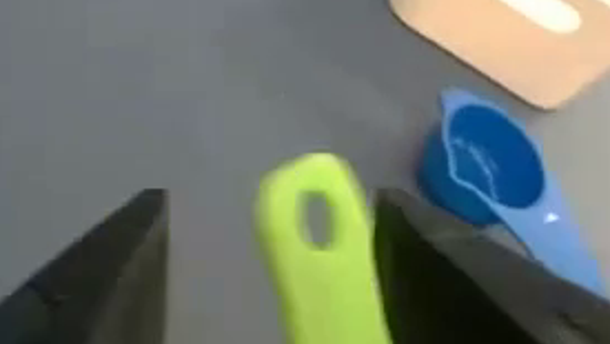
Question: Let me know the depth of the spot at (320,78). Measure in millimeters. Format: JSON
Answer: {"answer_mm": 378}

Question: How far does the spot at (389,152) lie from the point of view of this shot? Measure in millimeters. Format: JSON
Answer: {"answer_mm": 368}

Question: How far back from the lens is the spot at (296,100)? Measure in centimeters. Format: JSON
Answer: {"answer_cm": 36}

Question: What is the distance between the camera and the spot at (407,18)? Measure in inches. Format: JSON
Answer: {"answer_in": 17}

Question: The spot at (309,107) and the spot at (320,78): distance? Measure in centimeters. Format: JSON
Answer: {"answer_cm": 2}

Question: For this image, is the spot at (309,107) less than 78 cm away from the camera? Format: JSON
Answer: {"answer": true}

